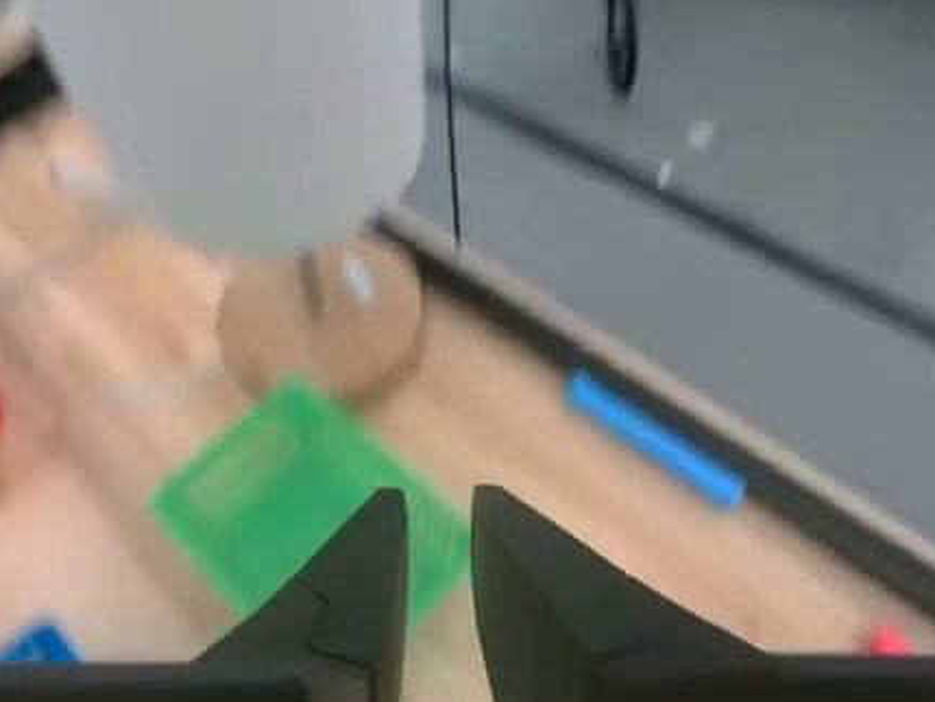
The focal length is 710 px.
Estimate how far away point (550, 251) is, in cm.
168.5
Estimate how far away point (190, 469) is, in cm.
39.8
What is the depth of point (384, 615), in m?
0.066
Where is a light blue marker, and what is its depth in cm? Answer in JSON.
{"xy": [650, 437], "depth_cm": 43.1}
